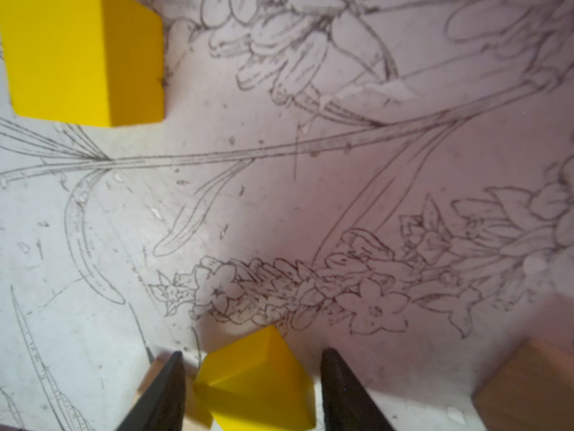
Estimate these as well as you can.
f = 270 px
* **more distant: pixel (393, 66) or pixel (189, 348):** pixel (189, 348)
* **pixel (412, 202) camera range:** 8.1 centimetres
* **depth reading for pixel (312, 86):** 7.3 centimetres
* **estimated depth of pixel (126, 406):** 11.6 centimetres
* **pixel (253, 168) depth:** 8.0 centimetres
